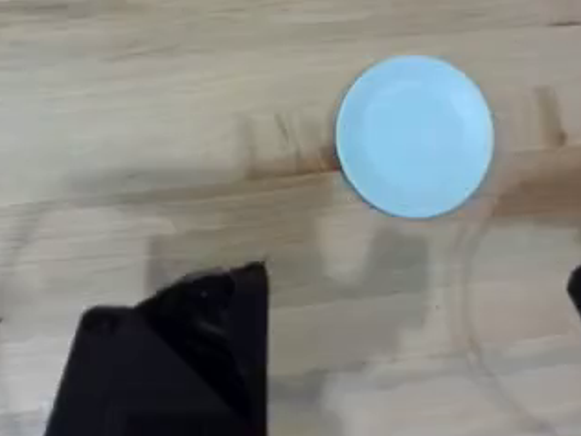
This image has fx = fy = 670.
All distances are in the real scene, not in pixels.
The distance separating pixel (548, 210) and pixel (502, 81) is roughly 10.0 centimetres.
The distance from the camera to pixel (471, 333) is 48.8 centimetres.
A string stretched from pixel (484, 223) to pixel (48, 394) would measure 32.8 centimetres.
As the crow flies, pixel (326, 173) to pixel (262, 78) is 8.1 centimetres.
